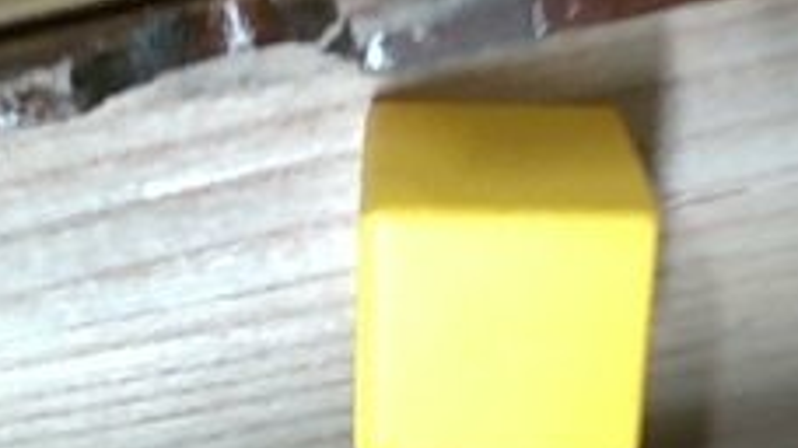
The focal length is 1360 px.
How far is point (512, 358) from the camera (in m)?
0.223
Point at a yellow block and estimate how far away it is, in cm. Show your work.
Location: (502, 215)
Edges: (358, 282), (652, 290)
Apparent size = sqrt((652 - 358)^2 + (290 - 282)^2) = 294 px
Real size ≈ 4.8 cm
Distance = focal length * real size / apparent size = 1360 * 4.8 / 294 = 22.2 cm
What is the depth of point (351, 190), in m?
0.268
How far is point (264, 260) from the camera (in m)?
0.273
